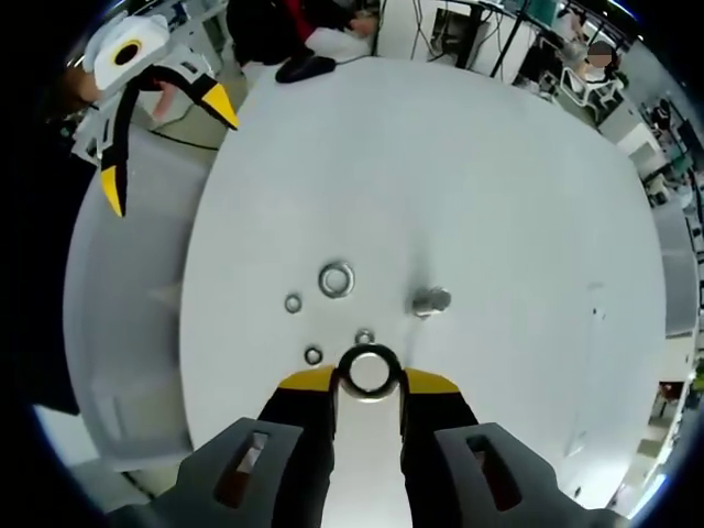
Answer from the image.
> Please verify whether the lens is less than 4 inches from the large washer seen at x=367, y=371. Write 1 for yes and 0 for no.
0
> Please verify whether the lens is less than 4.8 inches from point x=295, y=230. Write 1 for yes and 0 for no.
0
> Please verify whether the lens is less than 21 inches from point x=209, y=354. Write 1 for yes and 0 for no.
1
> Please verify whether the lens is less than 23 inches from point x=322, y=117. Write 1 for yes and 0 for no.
1
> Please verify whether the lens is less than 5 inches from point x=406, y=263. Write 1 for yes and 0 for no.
0
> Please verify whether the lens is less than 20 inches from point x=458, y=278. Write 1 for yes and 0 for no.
1
